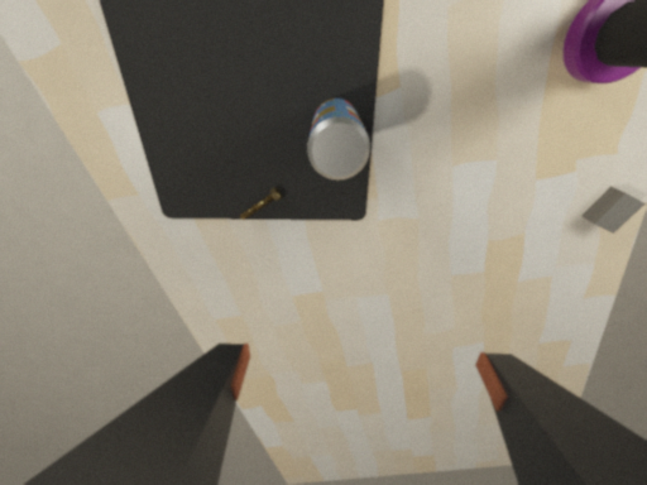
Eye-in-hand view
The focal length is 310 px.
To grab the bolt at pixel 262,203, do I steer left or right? Left
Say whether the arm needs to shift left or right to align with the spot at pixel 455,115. Right
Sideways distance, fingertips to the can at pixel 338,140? Left 7 millimetres
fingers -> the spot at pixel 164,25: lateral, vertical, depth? Left 192 millimetres, up 107 millimetres, forward 330 millimetres
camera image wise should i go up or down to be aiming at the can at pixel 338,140 Up
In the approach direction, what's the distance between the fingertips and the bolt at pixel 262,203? ~323 millimetres
